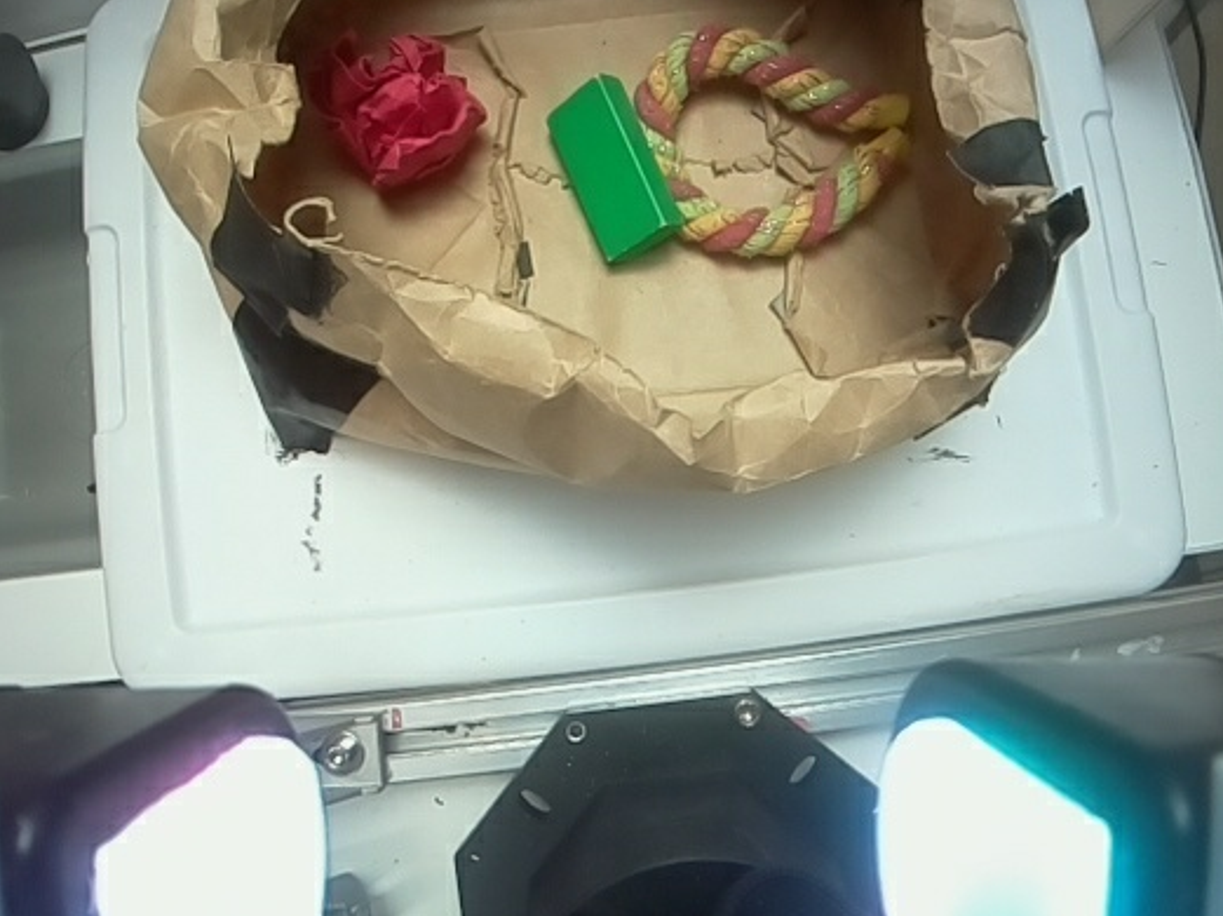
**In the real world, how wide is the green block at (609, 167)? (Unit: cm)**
approximately 3.2 centimetres

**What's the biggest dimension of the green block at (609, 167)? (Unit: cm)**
approximately 6.3 centimetres

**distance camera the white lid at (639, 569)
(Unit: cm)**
approximately 27.5 centimetres

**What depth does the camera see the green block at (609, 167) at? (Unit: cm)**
approximately 27.3 centimetres

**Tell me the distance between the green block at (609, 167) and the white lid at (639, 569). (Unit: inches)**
approximately 5.6 inches

